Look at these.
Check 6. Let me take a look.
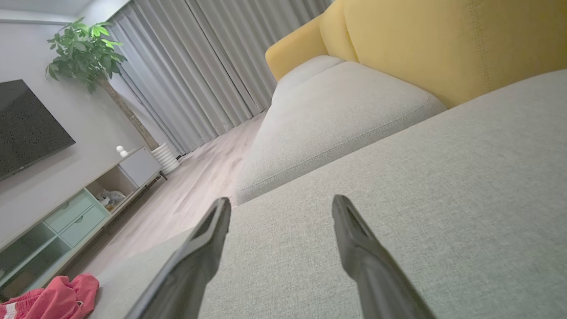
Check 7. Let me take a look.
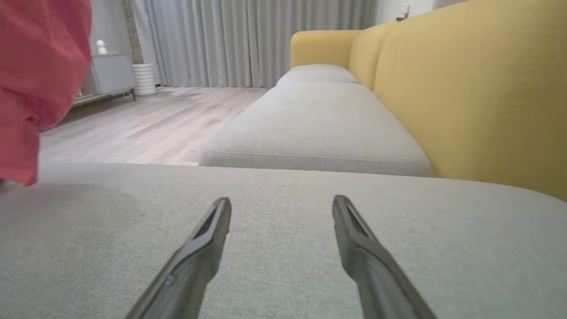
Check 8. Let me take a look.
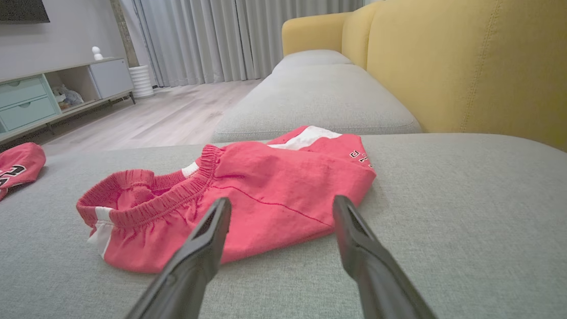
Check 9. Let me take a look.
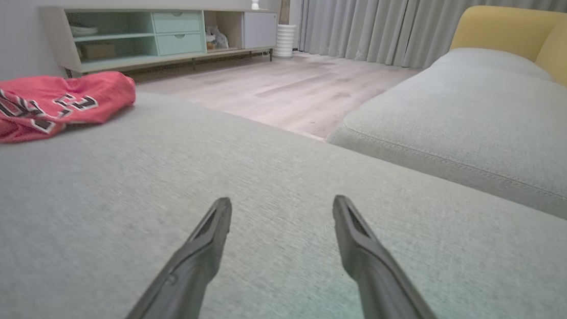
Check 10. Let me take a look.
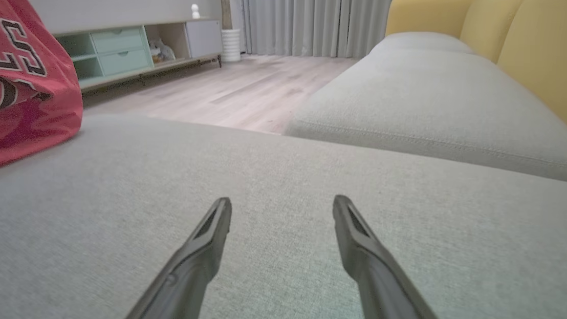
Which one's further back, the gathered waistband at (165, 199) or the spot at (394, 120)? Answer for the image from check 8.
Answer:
The spot at (394, 120)
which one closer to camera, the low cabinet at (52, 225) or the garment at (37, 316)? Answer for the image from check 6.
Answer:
The garment
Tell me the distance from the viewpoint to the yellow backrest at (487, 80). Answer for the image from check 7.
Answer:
0.49 m
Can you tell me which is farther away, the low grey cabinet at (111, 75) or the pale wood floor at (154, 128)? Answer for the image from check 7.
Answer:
The low grey cabinet
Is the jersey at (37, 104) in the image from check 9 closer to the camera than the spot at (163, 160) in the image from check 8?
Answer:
Yes
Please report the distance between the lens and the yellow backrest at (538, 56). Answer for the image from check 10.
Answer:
0.78 m
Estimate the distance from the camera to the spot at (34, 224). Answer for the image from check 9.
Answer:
0.16 m
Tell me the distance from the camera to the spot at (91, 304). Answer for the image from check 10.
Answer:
0.13 m
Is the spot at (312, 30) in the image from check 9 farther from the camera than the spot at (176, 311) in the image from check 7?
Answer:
Yes
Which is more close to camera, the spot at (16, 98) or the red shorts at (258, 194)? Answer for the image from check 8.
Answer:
The red shorts at (258, 194)
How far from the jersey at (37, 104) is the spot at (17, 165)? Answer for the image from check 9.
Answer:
0.12 m
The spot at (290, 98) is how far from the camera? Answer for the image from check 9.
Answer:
1.80 m
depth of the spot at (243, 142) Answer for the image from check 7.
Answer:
0.62 m
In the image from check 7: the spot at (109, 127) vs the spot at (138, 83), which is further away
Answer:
The spot at (138, 83)
